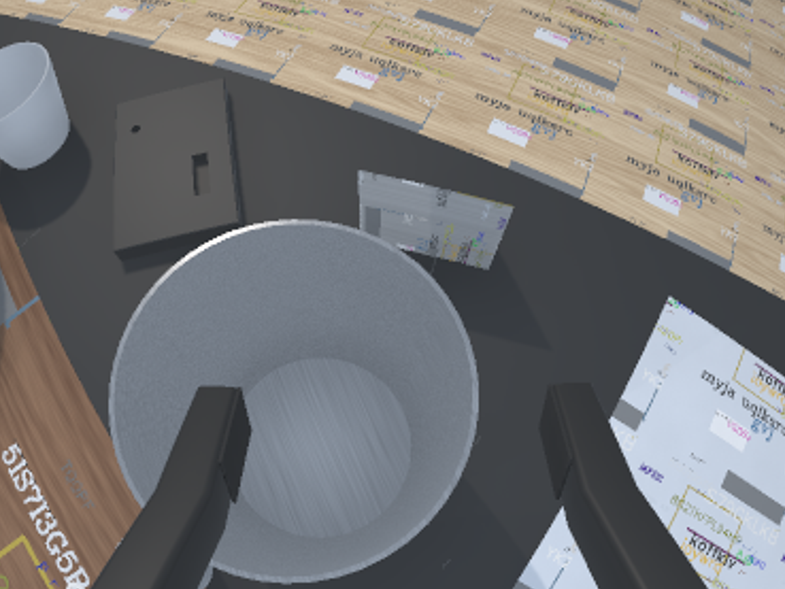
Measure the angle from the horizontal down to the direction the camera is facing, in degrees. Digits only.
66
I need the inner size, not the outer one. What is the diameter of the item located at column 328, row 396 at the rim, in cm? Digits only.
9.7
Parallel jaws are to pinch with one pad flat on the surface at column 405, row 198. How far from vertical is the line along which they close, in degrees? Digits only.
90
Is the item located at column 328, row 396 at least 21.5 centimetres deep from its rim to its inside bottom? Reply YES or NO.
NO
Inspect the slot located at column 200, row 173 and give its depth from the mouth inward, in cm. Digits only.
0.6
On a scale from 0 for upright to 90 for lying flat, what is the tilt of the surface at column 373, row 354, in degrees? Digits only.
8
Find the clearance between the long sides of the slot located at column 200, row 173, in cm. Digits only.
0.8
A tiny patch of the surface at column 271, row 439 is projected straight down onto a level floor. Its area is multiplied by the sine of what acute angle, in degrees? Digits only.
90
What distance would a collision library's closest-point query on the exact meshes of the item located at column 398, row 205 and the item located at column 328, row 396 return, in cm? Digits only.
5.5
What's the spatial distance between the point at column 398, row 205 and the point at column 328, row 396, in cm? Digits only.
8.7
